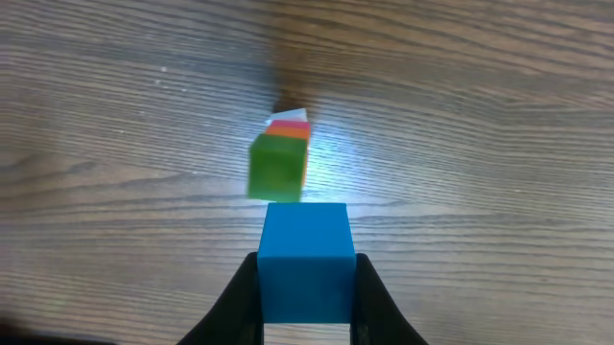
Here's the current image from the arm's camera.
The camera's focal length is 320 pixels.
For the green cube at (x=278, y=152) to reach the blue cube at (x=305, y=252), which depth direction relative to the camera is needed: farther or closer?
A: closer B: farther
A
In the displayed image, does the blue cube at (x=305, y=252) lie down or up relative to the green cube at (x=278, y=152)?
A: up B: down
B
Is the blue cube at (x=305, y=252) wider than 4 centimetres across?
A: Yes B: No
B
